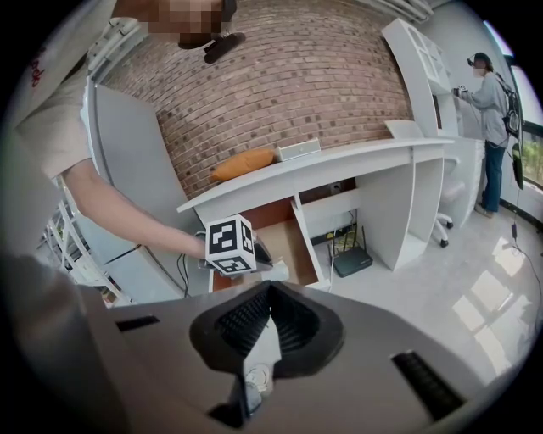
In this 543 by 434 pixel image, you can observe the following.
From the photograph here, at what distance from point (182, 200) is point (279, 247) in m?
0.735

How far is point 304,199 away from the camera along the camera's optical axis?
0.925 metres

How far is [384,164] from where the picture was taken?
0.347 m

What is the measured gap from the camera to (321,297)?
7.7 centimetres

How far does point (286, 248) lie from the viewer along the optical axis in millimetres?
434

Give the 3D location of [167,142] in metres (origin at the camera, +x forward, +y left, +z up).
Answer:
(0.688, 0.764, 0.548)

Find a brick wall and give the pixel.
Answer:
(279, 76)

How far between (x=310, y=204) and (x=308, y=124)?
551mm

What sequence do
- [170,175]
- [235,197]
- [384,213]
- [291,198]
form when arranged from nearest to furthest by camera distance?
1. [235,197]
2. [291,198]
3. [384,213]
4. [170,175]

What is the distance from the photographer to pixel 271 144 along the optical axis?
2.544ft

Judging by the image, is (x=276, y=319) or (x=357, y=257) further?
(x=357, y=257)

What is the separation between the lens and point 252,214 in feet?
1.536

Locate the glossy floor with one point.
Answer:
(440, 297)

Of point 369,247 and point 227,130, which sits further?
point 369,247

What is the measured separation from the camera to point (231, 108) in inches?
25.76

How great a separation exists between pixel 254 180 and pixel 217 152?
0.680 metres

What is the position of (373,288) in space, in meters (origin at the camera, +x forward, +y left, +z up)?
(0.597, -0.595, -0.416)

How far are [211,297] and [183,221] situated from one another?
0.818 m

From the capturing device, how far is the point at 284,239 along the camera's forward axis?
457 mm

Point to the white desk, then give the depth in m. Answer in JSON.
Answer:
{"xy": [339, 165], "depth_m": 0.346}
